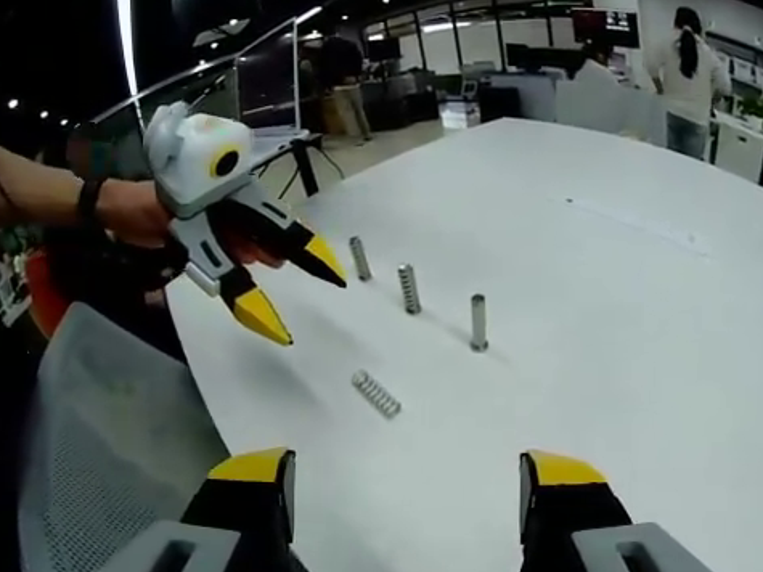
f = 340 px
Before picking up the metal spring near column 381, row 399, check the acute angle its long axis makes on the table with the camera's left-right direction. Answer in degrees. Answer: 52
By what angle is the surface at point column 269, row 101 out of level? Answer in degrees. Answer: 77
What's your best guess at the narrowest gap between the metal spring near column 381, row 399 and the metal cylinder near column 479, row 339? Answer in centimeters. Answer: 8.5
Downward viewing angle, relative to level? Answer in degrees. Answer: 35
